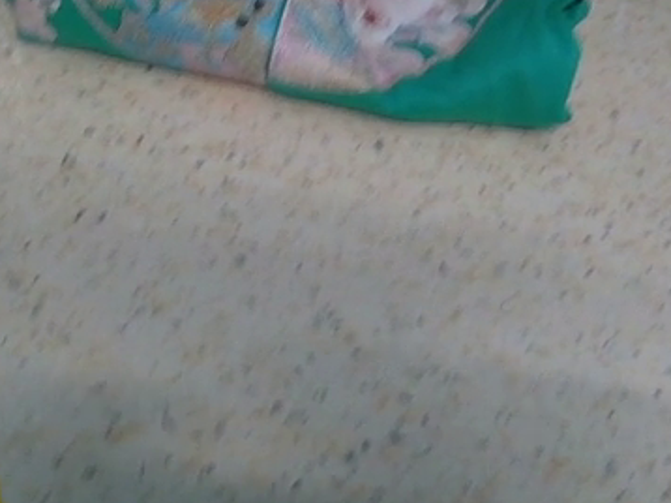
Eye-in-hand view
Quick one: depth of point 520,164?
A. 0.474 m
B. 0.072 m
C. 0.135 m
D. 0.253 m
D
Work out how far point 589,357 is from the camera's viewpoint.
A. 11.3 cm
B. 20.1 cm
B
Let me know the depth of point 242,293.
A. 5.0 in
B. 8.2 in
B
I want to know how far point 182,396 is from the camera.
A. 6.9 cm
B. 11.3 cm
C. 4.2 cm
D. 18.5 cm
D
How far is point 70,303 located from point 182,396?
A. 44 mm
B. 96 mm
A
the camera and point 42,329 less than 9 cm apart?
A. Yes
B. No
B
